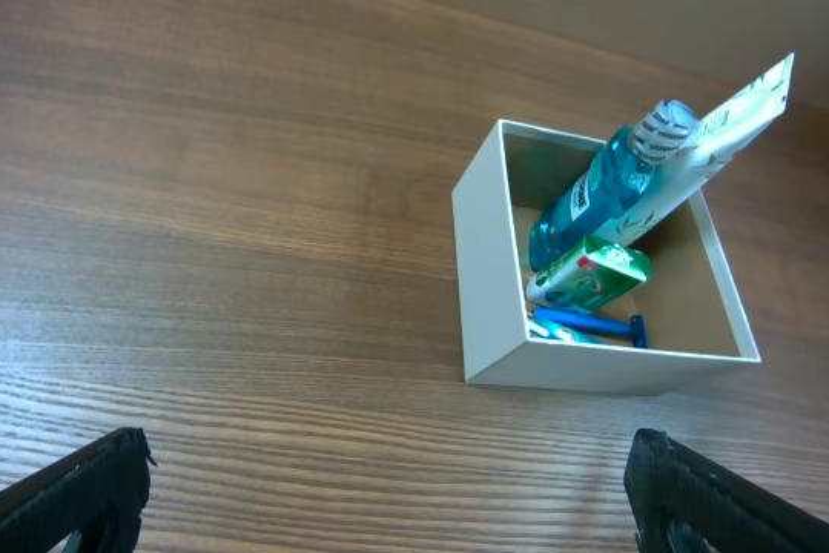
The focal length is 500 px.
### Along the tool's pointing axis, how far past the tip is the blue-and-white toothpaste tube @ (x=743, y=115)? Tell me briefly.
Roughly 271 millimeters ahead of the tips.

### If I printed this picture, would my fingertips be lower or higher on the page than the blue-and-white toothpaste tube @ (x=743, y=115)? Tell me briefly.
The fingertips are lower in the picture.

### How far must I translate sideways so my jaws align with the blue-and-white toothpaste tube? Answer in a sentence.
That's 235 millimeters to the right.

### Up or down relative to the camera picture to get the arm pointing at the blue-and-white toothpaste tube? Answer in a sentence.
Nudge it up.

